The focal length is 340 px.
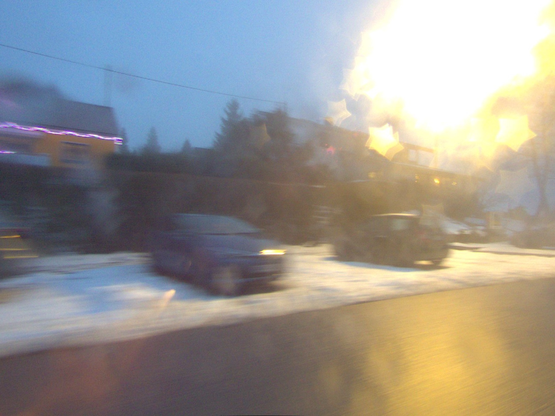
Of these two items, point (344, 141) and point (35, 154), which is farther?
point (344, 141)

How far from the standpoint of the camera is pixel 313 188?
43.9 feet

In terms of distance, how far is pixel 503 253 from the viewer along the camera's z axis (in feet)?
43.1

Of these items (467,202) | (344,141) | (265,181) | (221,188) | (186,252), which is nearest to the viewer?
(186,252)

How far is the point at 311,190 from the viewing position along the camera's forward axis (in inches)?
525

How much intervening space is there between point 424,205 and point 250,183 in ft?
49.0

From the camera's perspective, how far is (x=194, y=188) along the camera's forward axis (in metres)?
11.0

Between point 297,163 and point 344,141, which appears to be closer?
point 297,163

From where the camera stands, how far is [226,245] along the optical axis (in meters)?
5.94

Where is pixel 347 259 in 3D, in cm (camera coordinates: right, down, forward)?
(211, 150, 1051)

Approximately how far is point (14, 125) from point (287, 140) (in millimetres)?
16446

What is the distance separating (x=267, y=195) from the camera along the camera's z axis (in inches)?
489

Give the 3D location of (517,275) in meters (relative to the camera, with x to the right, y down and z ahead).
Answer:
(5.64, 1.53, 8.26)

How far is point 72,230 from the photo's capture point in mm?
9061

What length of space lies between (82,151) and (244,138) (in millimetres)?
11479

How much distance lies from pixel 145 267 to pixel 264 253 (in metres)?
4.14

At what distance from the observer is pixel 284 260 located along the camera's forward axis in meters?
6.18

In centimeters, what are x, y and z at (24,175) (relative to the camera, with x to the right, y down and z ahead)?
(-632, -78, 830)

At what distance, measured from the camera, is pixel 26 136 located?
67.4 feet

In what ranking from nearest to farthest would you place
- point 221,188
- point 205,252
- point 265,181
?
point 205,252, point 221,188, point 265,181

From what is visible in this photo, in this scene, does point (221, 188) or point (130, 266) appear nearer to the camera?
point (130, 266)

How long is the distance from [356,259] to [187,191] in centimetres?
560

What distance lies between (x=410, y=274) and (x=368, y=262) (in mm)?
1994
